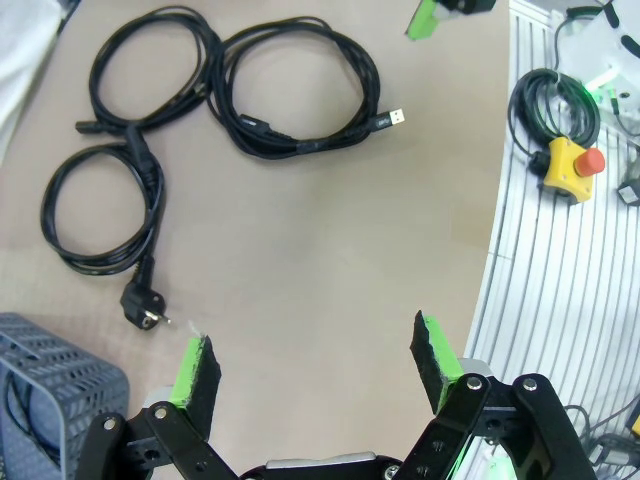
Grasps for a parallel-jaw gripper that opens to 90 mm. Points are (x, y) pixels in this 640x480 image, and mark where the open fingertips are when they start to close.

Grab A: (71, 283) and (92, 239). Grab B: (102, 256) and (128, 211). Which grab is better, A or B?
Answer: A

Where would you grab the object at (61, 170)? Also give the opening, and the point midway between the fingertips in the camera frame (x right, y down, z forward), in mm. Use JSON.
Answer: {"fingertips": [[86, 284], [93, 245]], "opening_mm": 41, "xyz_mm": [-237, 20, 321]}

